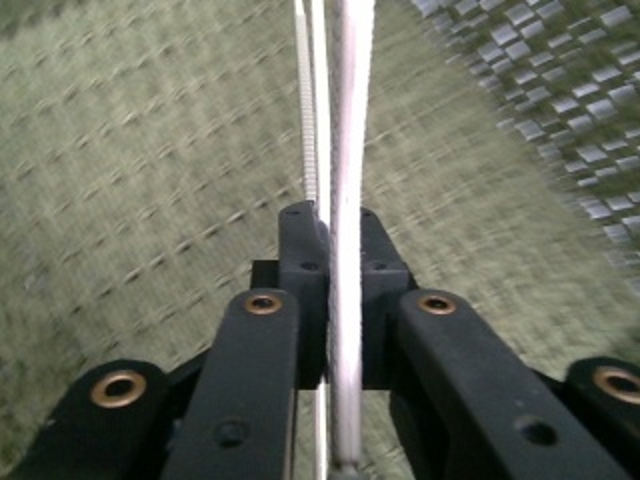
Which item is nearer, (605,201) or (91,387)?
(91,387)

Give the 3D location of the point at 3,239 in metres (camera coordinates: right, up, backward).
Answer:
(-0.146, 0.000, -0.191)

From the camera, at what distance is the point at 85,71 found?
0.219m

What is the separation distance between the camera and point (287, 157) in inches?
8.77

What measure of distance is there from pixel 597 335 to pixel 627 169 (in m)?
0.081

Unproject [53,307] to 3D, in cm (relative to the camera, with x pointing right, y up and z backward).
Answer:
(-12.0, -3.0, -18.8)

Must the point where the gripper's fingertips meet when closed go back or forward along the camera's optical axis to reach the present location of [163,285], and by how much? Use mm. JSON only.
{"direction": "forward", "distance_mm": 83}

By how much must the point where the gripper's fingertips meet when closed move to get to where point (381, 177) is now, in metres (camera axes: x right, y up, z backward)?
(0.028, 0.040, -0.114)

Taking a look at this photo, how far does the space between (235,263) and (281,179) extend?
0.160 feet

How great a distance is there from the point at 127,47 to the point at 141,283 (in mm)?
129

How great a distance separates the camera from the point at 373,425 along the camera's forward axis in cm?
19.8

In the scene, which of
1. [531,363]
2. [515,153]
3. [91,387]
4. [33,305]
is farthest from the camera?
[515,153]

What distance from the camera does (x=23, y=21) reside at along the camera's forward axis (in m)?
0.221

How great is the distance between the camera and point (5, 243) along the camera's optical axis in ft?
0.627

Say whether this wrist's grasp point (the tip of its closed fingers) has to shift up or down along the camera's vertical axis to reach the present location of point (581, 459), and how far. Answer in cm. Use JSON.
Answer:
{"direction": "down", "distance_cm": 1.7}

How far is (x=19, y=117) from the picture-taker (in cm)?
20.8

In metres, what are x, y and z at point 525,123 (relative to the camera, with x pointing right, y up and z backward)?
(0.112, 0.064, -0.244)

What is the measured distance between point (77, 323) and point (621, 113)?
0.853 ft

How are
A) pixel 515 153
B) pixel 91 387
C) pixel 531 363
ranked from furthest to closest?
pixel 515 153
pixel 531 363
pixel 91 387

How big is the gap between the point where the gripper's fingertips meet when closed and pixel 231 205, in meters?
0.112

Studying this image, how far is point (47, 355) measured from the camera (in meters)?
0.181

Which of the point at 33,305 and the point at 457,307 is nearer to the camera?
the point at 457,307

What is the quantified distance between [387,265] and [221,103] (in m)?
0.170

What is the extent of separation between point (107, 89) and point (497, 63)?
208 mm

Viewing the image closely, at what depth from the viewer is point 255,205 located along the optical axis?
0.214 m

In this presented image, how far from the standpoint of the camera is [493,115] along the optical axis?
0.247 m
